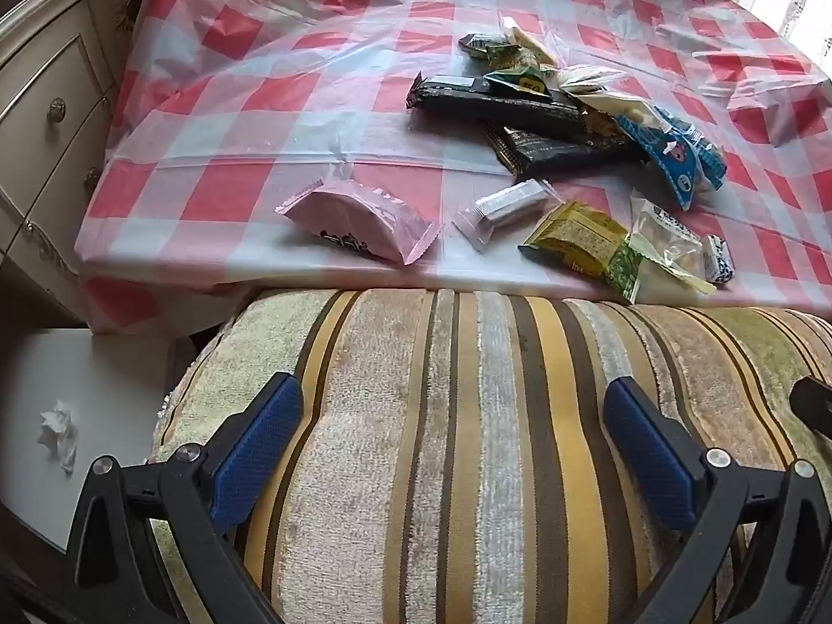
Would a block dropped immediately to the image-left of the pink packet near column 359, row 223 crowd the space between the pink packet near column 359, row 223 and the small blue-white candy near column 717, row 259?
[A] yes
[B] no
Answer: B
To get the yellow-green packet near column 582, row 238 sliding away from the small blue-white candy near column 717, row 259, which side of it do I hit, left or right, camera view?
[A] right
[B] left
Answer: A
